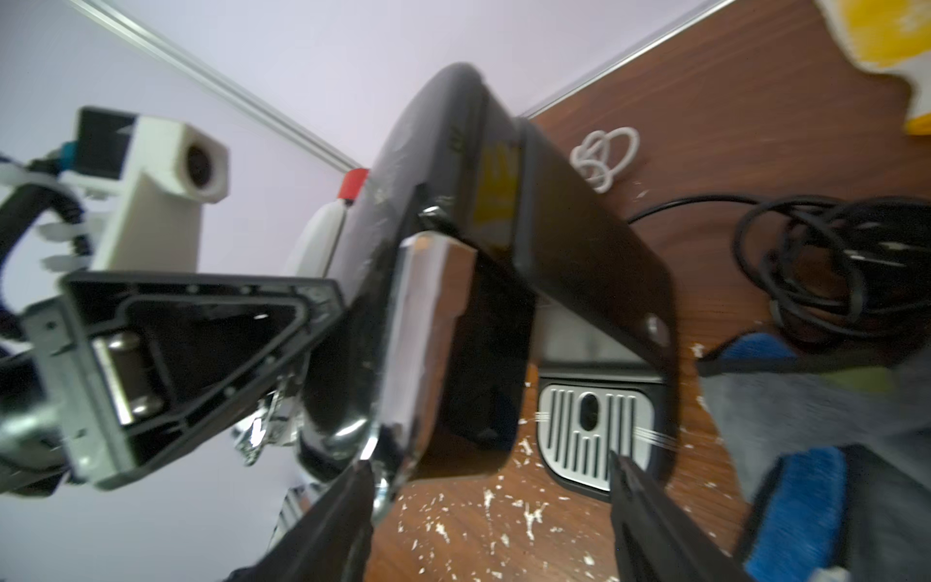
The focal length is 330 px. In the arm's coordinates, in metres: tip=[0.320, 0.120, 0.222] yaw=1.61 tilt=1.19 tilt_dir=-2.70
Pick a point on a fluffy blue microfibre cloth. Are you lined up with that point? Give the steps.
Fluffy blue microfibre cloth: pixel (800, 528)
Spot straight below the gripper: (700, 499)
Error right in the image: about 0.051 m
Error up in the image: about -0.013 m
Image right, in the arm's axes = (cos(yaw), sin(yaw)) = (cos(1.61), sin(1.61)) = (-0.039, 0.999)
Image up, in the arm's axes = (-sin(yaw), cos(yaw)) = (-0.999, -0.039)
Move = error right * image right + error up * image up = 0.051 * (-0.039, 0.999) + (-0.013) * (-0.999, -0.039) = (0.011, 0.051) m
Goal = tip + move = (0.320, 0.120) + (0.011, 0.051) = (0.331, 0.171) m
Length of the move = sqrt(0.011^2 + 0.051^2) = 0.052 m
Lined up (within 0.02 m)? 0.052 >= 0.02, so no
